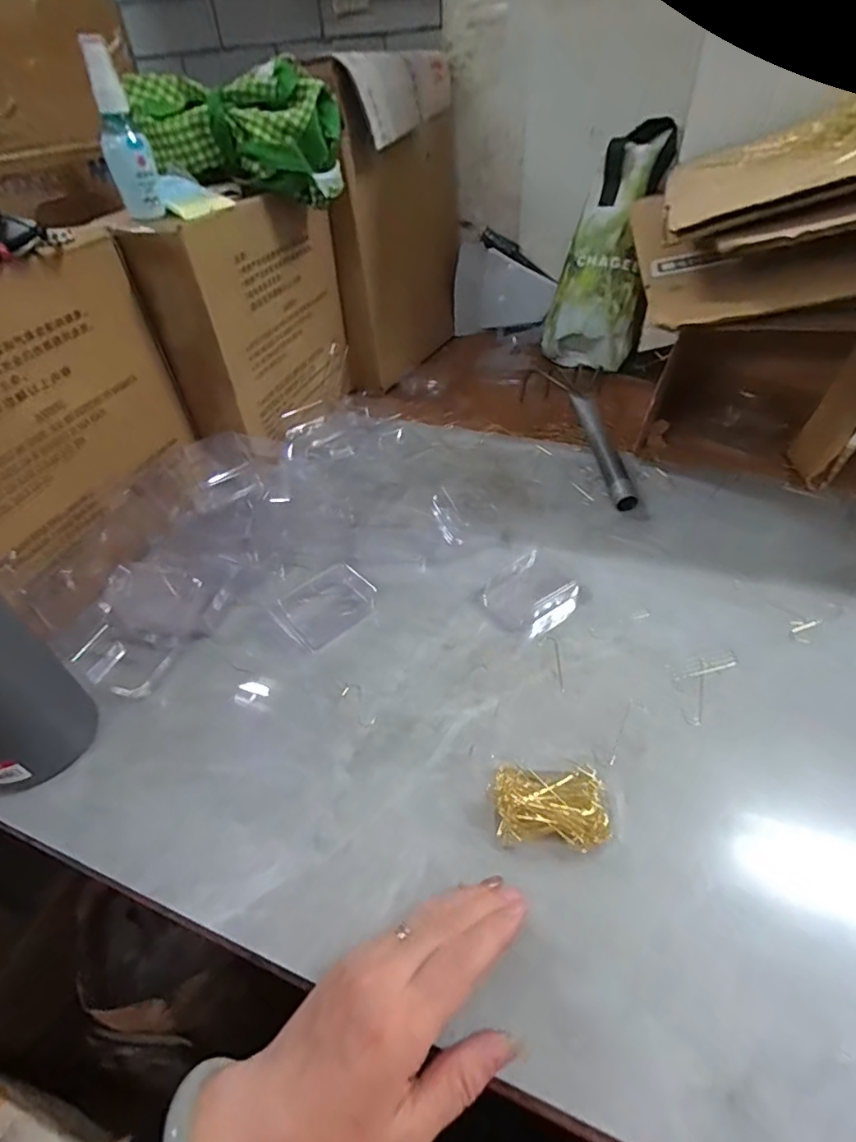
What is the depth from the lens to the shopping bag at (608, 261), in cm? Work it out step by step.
Edge pixels: (651, 118), (580, 370)
True size across the view ≈ 38.6 cm
Apparent size = √((651 - 580)² + (370 - 118)²) = 262 px
Focal length ≈ 530 px
Distance = focal length × true size / apparent size = 530 × 38.6 / 262 = 78.1 cm
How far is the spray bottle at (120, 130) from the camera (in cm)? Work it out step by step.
Edge pixels: (87, 33), (150, 221)
True size across the view ≈ 17.3 cm
Apparent size = √((150 - 87)² + (221 - 33)²) = 198 px
Distance = focal length × true size / apparent size = 530 × 17.3 / 198 = 46.3 cm
